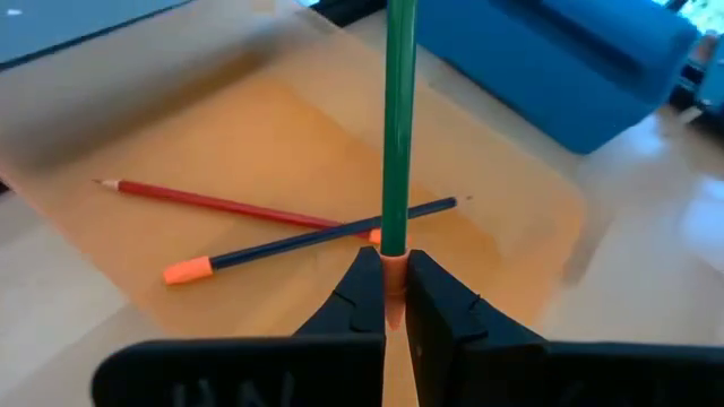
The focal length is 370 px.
Query: What's the z-distance of point (673, 280) from the camera? In inches, please. Just the number.
Result: 10.6
Query: Which is farther away in this picture, point (125, 157) or point (439, 294)?
Result: point (125, 157)
Query: At what distance from the camera does point (285, 286) appear? In inches, please. Just the number.
Result: 8.3
